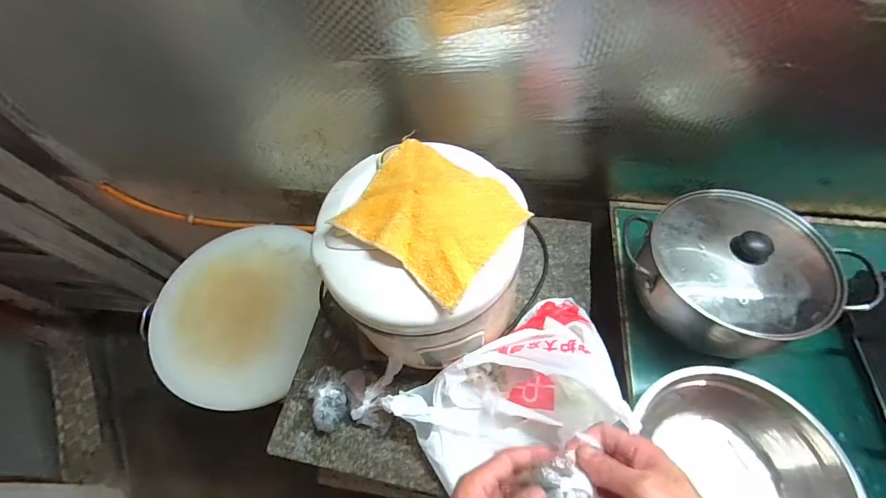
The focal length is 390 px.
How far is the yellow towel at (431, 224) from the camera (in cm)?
43.9
